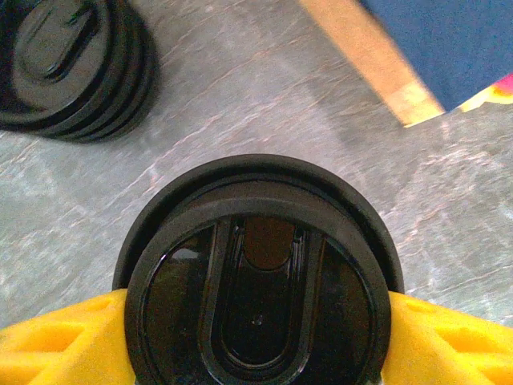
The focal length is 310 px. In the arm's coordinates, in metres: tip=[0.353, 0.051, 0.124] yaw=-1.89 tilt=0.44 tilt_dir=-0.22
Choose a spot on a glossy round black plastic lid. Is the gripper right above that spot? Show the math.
Glossy round black plastic lid: pixel (256, 281)
Where the gripper would land: (261, 307)
Offset right in the picture ≈ -0.001 m
Offset up in the picture ≈ 0.010 m
Picture right, in the arm's axes = (cos(yaw), sin(yaw)) = (cos(-1.89), sin(-1.89)) = (-0.314, -0.949)
Picture up, in the arm's axes = (-sin(yaw), cos(yaw)) = (0.949, -0.314)
Move = offset right · picture right + offset up · picture up = -0.001 · (-0.314, -0.949) + 0.010 · (0.949, -0.314) = (0.010, -0.002) m
New position = tip + move = (0.353, 0.051) + (0.010, -0.002) = (0.363, 0.049) m
Length of the move = √(0.010² + (-0.002)²) = 0.010 m
Lined up (within 0.02 m)? 0.010 < 0.02, so yes
